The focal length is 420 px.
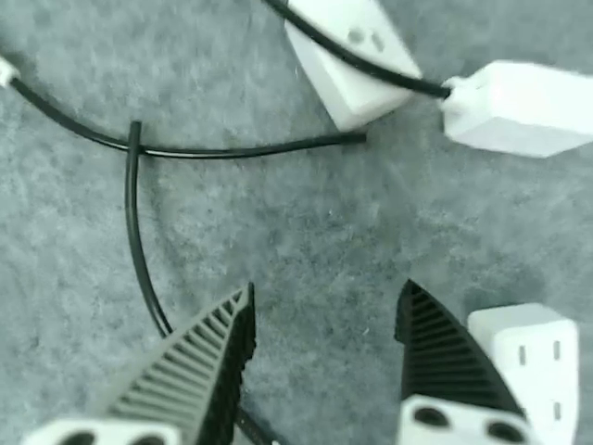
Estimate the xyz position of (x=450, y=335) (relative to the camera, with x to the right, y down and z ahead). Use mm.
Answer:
(39, 28, 100)

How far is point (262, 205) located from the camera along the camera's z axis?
0.471 feet

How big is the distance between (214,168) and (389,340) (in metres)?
0.085

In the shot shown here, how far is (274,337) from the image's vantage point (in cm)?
14.3

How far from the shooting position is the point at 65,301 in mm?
137

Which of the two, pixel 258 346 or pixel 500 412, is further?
pixel 258 346

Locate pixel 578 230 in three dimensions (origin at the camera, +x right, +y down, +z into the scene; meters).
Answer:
(0.107, 0.004, 0.155)

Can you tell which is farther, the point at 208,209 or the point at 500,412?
the point at 208,209

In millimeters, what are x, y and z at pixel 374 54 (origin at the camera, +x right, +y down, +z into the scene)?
(27, -50, 129)

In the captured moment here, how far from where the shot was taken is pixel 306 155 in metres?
0.146

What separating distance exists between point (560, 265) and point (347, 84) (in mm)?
102

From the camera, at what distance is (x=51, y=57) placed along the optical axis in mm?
139

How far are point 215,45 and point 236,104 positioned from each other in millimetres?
21

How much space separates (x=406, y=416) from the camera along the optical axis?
0.073m

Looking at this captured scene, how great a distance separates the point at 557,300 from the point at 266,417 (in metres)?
0.112

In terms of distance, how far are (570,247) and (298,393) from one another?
111 millimetres

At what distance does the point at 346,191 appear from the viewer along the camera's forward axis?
14.7cm

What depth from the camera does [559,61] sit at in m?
0.158

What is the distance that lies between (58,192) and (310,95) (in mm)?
89

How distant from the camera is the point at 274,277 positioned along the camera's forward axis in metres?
0.144
